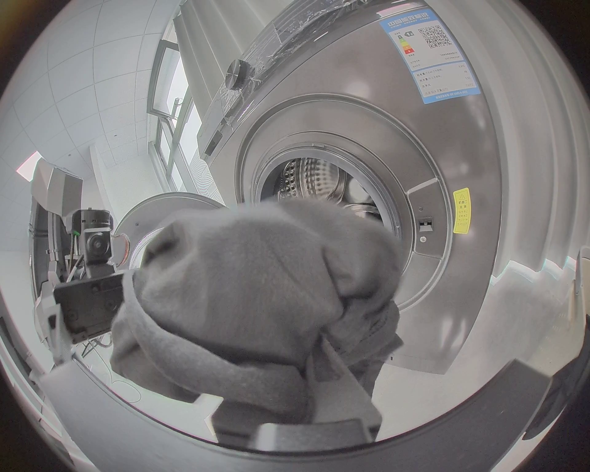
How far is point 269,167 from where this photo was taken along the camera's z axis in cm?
28.4

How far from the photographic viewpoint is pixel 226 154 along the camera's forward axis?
0.342m

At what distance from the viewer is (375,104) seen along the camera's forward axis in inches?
5.24

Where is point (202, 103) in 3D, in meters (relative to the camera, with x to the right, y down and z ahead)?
(-0.635, -0.907, 0.799)

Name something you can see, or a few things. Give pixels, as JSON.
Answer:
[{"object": "cloth", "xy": [258, 289]}]

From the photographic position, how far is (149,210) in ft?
0.996

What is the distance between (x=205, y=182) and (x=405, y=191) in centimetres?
248.0

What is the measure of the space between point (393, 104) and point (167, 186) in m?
4.113

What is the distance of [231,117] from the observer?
10.34 inches

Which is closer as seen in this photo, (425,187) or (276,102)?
(425,187)

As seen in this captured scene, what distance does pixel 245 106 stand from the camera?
23.2cm

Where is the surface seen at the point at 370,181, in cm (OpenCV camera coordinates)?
(9.6, -7.0, 18.8)

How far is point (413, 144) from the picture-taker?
13.4 cm

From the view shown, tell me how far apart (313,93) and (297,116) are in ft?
0.141

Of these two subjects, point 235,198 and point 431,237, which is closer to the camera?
point 431,237

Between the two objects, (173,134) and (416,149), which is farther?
(173,134)

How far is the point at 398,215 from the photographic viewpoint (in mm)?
187

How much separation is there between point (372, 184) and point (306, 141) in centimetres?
11.6
